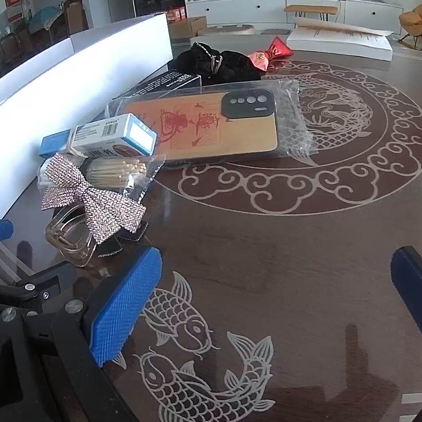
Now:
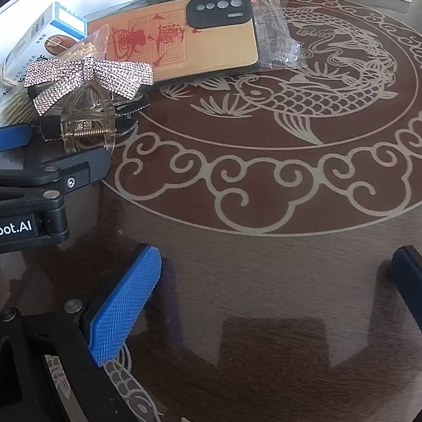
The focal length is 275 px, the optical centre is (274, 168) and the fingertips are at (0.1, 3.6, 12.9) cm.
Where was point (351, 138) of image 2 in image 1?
[337, 161]
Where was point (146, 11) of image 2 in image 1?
[189, 99]
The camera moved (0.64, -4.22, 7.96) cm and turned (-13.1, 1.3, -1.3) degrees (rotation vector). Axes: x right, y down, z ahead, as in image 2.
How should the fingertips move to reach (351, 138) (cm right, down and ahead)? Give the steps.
Match in image 1: (337, 161)
Lens distortion: small
Corrected for the turn = (337, 161) rotated by (13.1, -1.3, 1.3) degrees = (333, 98)
Disparity in y = 98 - 138 = -40 px
Pixels from centre = 98 - 168 = -70 px
Depth = (focal length · move down - pixels from centre · move ahead) / disparity = (275 · (-4.22) - (-70) · 7.96) / (-40) = (-1160.5 - (-557.2)) / (-40) = -603.3 / (-40) = 15.1 cm
Right of the camera ≈ 4.4 cm
Down from the camera ≈ -1.7 cm
From the fingertips = (right, down, depth) - fingertips = (4.4, -1.7, 15.1) - (0.1, 3.6, 12.9) = (4.3, -5.3, 2.2) cm
Would closing now pinch that exact spot? no
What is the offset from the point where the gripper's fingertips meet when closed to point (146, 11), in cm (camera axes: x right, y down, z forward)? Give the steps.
Match in image 1: (189, 99)
Lens distortion: too large to triangulate
Estimated depth ≈ 18.1 cm
Right of the camera ≈ -10.6 cm
Down from the camera ≈ -13.0 cm
From the fingertips = (right, down, depth) - fingertips = (-10.6, -13.0, 18.1) - (0.1, 3.6, 12.9) = (-10.7, -16.6, 5.2) cm
Would closing now pinch that exact spot? no
